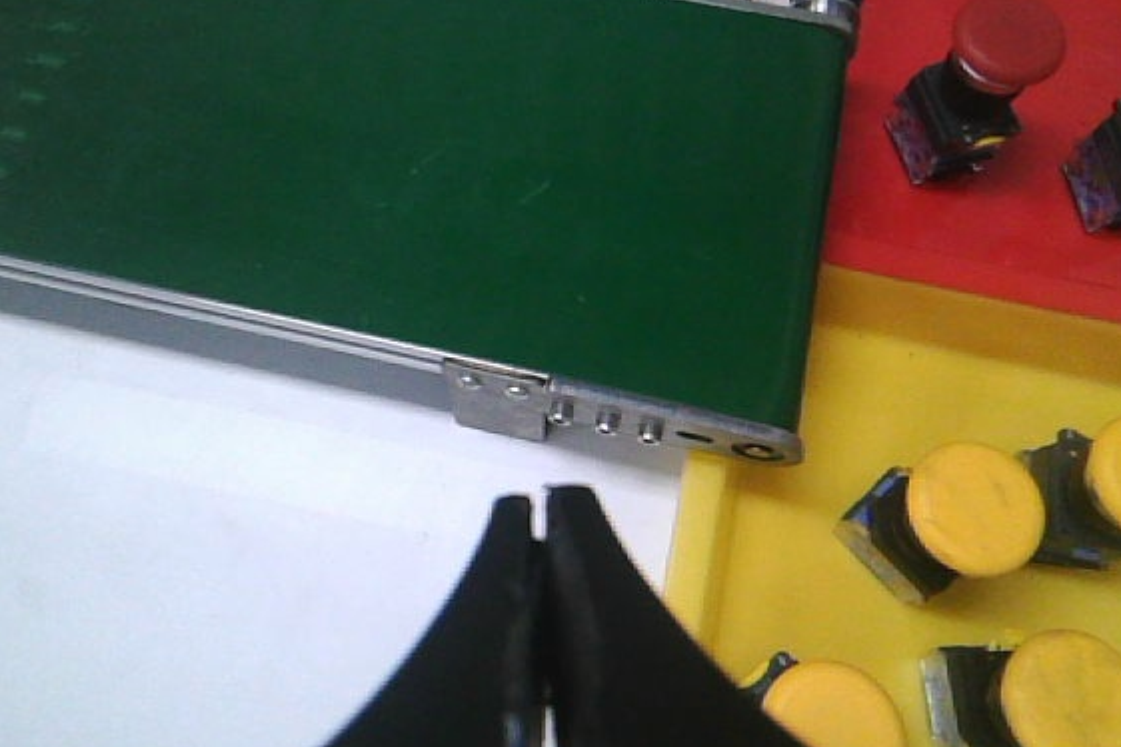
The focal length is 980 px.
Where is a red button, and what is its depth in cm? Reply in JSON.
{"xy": [1006, 38], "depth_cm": 33.7}
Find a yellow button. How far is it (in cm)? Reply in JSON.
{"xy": [1076, 712], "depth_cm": 26.1}
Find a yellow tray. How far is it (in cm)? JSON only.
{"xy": [916, 368], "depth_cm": 37.3}
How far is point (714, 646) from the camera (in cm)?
33.5
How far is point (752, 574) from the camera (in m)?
0.346
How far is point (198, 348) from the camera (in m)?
0.378
